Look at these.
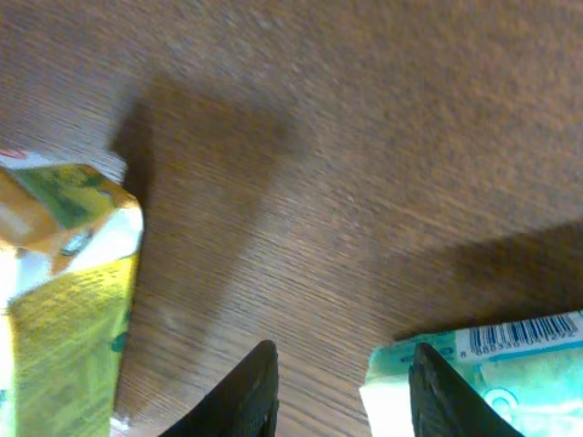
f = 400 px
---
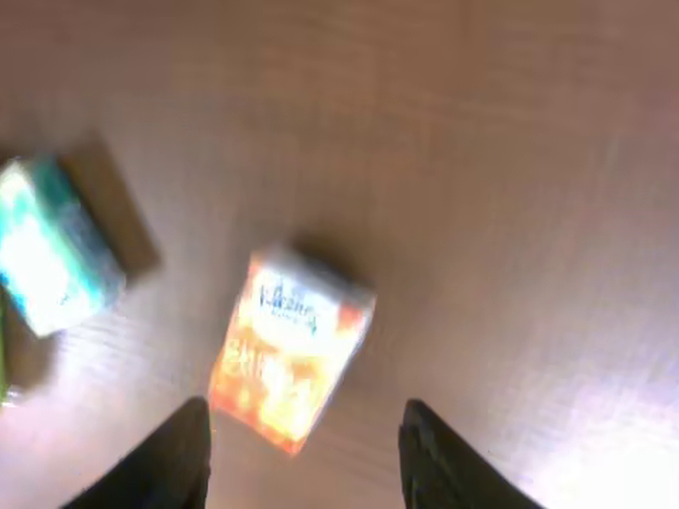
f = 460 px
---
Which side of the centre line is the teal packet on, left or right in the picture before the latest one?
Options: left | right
right

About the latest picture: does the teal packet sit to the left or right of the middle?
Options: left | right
left

